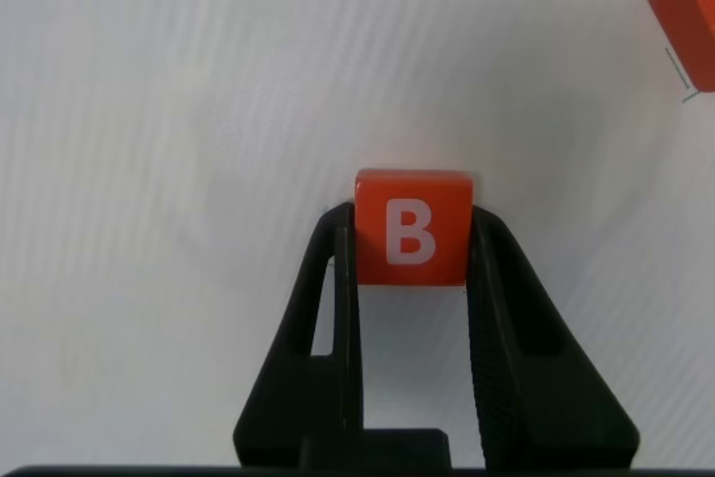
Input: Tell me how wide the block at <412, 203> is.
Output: 29 millimeters
